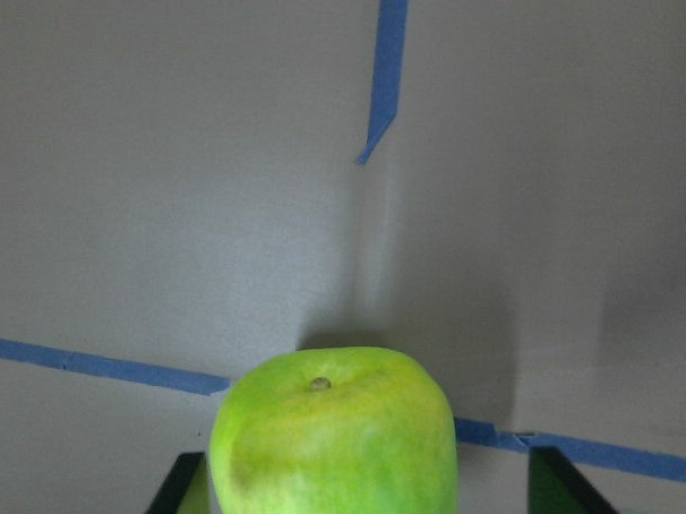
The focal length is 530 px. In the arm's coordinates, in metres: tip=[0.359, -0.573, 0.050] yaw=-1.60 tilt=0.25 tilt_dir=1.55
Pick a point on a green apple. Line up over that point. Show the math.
Green apple: at (332, 450)
Where the gripper would land: (364, 461)
Offset right in the picture: about -0.006 m
Offset up in the picture: about 0.010 m
Picture right, in the arm's axes = (cos(yaw), sin(yaw)) = (cos(-1.60), sin(-1.60)) = (-0.029, -1.000)
Picture up, in the arm's axes = (-sin(yaw), cos(yaw)) = (1.000, -0.029)
Move = offset right * picture right + offset up * picture up = -0.006 * (-0.029, -1.000) + 0.010 * (1.000, -0.029) = (0.010, 0.006) m
Goal = tip + move = (0.359, -0.573) + (0.010, 0.006) = (0.369, -0.567) m
Length of the move = sqrt(0.010^2 + 0.006^2) = 0.012 m
Lined up to begin with (within 0.02 m)? 0.012 < 0.02, so yes
